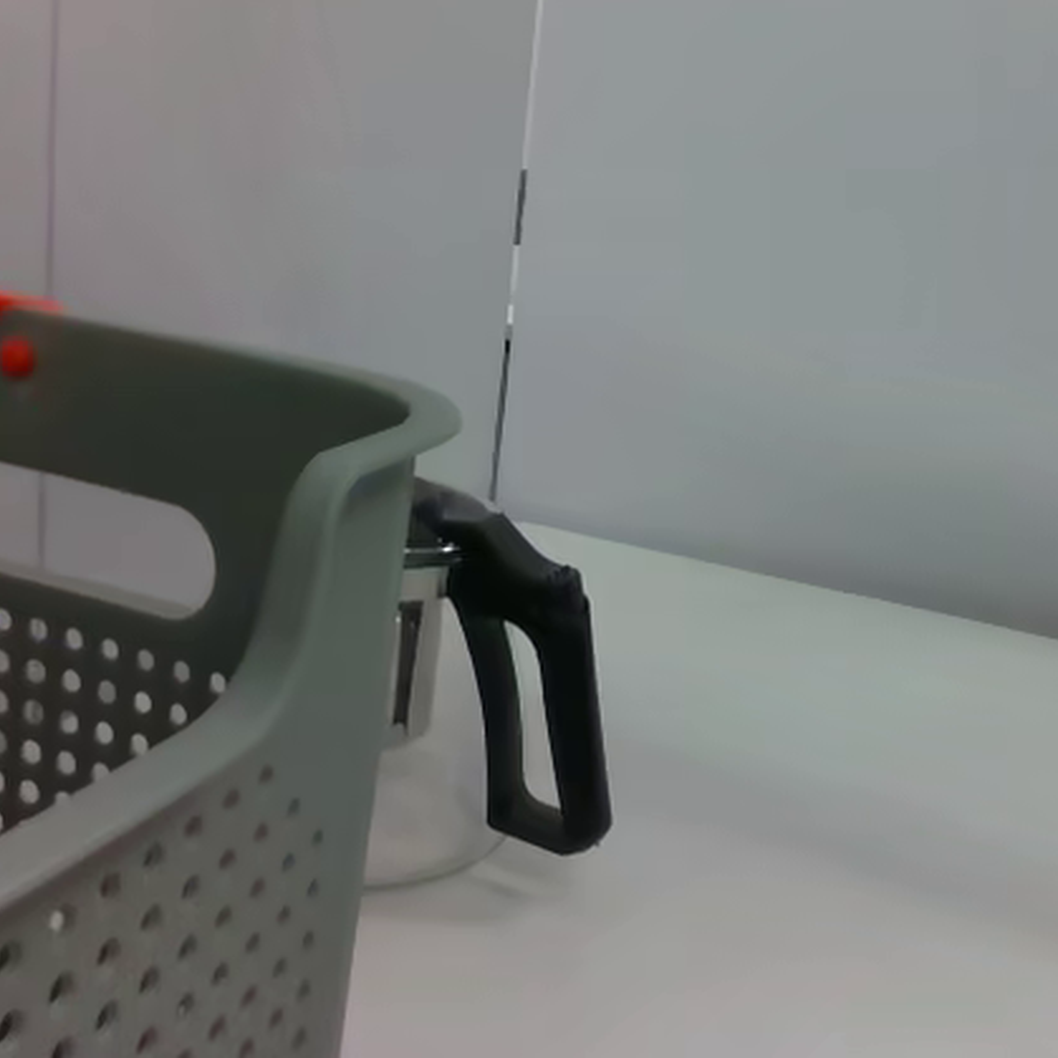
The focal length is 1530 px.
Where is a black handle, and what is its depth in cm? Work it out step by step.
Location: (546, 695)
Edges: (488, 508), (573, 854)
Span in the image = √((573 - 488)² + (854 - 508)²) = 356 px
Physical span ≈ 11.4 cm
Depth = focal length · physical span / span in the image = 1530 · 11.4 / 356 = 49.0 cm
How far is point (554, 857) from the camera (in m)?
0.536
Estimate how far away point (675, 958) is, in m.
0.486
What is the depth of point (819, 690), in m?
0.720
